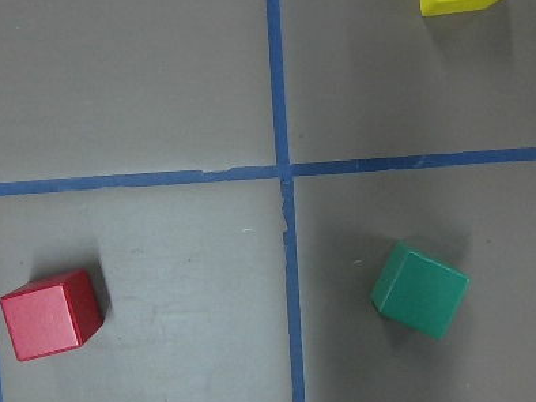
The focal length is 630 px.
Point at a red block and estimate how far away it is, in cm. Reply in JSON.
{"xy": [52, 315], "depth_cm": 44.3}
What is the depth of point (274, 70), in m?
0.473
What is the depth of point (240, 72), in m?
0.473
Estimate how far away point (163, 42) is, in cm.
47.1
